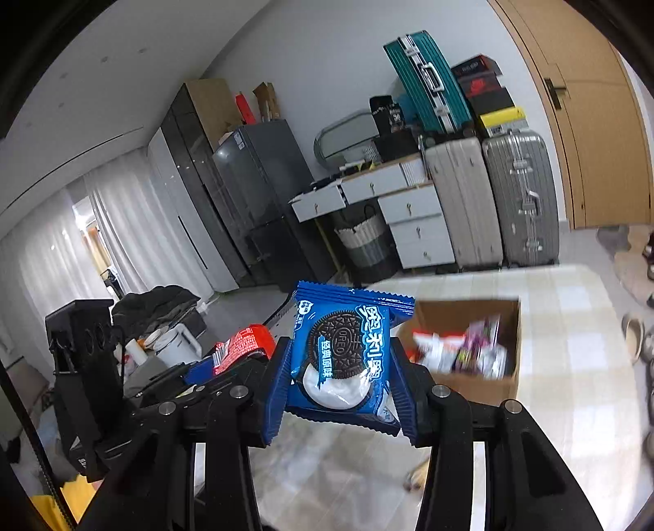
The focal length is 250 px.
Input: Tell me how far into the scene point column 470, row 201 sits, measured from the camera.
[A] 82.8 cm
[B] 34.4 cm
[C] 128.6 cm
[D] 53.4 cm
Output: C
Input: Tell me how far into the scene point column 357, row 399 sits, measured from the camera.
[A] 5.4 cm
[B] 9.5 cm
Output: B
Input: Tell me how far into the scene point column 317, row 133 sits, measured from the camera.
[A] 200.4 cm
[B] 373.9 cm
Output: A
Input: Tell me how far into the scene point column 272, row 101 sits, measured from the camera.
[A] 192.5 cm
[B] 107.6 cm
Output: A
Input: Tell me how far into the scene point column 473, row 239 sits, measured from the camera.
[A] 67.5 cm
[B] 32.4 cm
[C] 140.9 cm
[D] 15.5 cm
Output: C
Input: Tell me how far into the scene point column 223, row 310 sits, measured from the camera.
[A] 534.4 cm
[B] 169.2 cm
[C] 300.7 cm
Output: C
